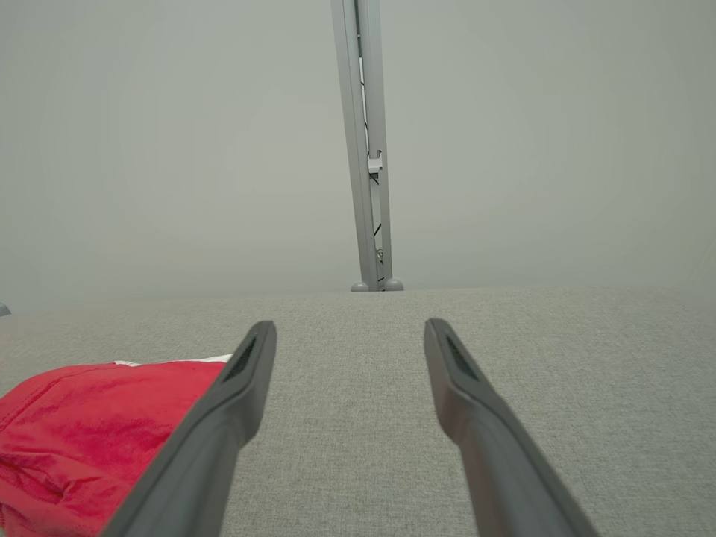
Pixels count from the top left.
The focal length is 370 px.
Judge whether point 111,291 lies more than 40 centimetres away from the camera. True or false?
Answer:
True
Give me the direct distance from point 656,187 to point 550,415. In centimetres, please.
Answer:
Roughly 59.9 centimetres.
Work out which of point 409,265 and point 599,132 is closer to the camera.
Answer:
Point 599,132, by the look of it.
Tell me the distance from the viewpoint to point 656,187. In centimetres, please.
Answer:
65.8 centimetres.
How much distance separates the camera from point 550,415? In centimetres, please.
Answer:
26.6 centimetres, roughly.
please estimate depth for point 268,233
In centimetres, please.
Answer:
Roughly 76.4 centimetres from the viewpoint.
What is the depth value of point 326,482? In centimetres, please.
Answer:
22.7 centimetres from the camera.
